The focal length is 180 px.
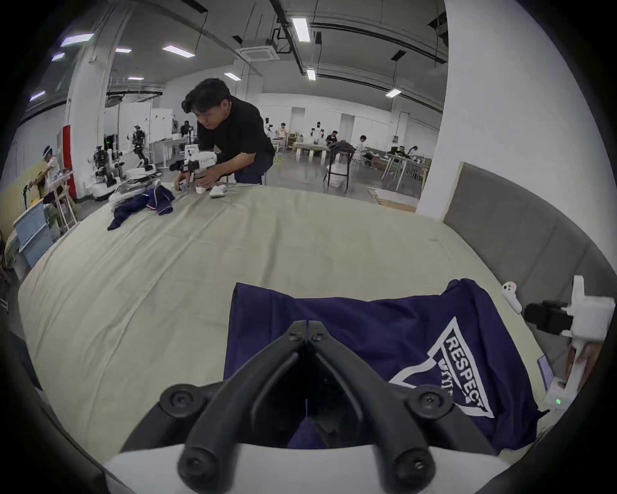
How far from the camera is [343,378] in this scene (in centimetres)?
6.6

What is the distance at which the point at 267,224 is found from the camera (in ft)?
1.793

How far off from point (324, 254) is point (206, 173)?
708mm

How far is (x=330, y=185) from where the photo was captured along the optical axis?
117.11 inches

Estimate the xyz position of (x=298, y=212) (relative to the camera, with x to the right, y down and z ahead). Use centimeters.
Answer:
(-3.7, -12.9, 65.5)

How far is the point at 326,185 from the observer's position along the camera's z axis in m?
3.144

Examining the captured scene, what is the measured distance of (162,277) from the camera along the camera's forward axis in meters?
0.307

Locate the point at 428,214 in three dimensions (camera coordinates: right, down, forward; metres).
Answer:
(0.914, -0.255, 1.197)

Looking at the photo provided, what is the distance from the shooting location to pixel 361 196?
2.791 meters

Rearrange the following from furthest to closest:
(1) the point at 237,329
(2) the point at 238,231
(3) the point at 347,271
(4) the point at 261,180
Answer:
(4) the point at 261,180
(2) the point at 238,231
(3) the point at 347,271
(1) the point at 237,329

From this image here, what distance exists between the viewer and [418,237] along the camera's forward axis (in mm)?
635

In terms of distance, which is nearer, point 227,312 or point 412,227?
point 227,312

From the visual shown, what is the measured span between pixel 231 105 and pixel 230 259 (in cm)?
92.4

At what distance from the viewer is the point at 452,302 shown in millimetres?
307

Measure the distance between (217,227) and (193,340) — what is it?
13.93 inches

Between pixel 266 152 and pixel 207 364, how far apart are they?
1242mm

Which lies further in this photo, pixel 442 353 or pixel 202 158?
pixel 202 158

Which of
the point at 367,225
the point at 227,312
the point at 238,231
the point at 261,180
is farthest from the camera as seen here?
the point at 261,180

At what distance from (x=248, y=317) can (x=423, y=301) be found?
32.2cm

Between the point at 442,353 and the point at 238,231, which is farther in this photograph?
the point at 238,231

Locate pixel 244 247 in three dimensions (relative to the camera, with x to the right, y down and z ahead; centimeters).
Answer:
(-16.0, 0.1, 43.4)

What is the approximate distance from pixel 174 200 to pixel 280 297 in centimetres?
71.7

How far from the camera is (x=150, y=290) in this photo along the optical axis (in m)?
0.273
